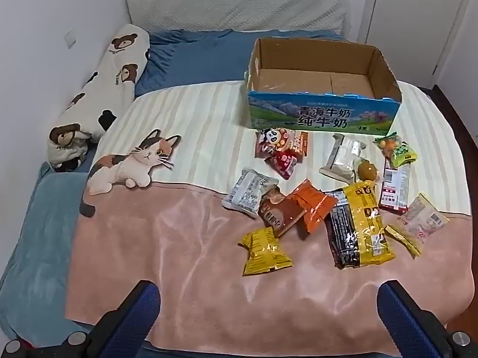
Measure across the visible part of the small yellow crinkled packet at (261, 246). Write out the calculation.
True size ≈ 7.9 cm
Opposite edges: (257, 229), (268, 272)
Size in pixels = √((268 - 257)² + (272 - 229)²) = 44 px
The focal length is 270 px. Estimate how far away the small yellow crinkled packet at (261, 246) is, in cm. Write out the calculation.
Distance = focal length × true size / size in pixels = 270 × 7.9 / 44 = 48.5 cm
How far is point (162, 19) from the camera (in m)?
1.44
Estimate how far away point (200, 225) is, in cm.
49.2
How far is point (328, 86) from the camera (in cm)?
66.3
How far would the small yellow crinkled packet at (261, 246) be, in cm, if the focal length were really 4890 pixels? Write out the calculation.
Distance = focal length × true size / size in pixels = 4890 × 7.9 / 44 = 878.0 cm
